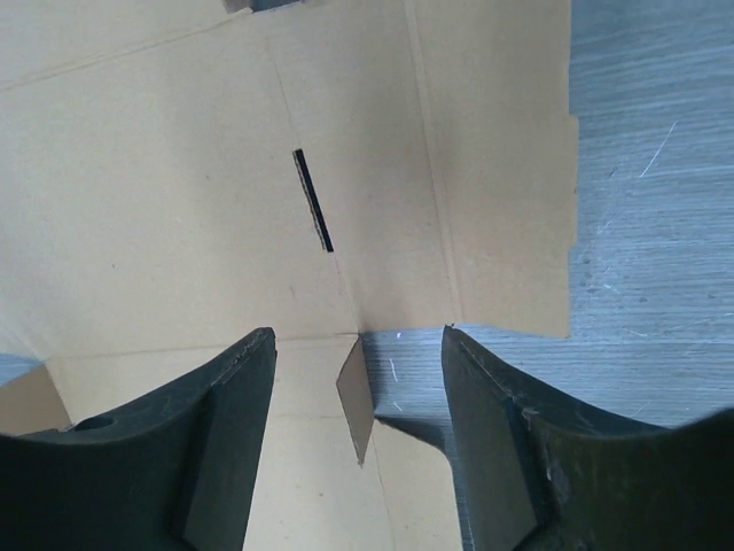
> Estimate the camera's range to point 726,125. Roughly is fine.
21 centimeters
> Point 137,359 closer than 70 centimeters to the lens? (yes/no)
yes
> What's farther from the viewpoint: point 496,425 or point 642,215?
point 642,215
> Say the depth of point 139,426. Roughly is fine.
7 centimeters
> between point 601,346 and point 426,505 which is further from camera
point 426,505
